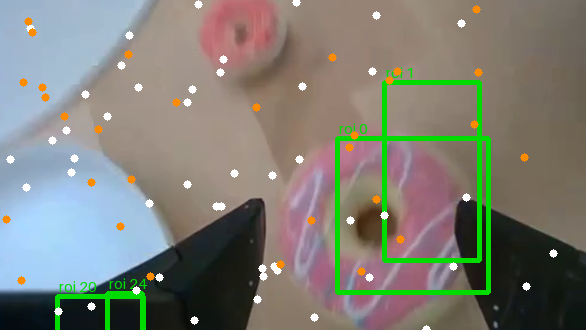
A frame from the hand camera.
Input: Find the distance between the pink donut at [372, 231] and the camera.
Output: 16.2 centimeters
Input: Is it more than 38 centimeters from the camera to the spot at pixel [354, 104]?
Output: No
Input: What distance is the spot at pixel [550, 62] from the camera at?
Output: 16.2 centimeters
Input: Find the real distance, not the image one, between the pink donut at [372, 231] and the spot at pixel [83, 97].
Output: 19.8 centimeters
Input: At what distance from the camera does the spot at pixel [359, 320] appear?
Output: 13.9 centimeters
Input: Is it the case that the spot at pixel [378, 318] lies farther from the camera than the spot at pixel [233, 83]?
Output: No
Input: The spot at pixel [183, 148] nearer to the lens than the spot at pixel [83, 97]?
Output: Yes
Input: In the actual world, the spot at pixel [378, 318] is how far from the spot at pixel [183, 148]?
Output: 13.6 centimeters
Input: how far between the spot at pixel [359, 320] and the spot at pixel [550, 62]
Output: 14.1 centimeters
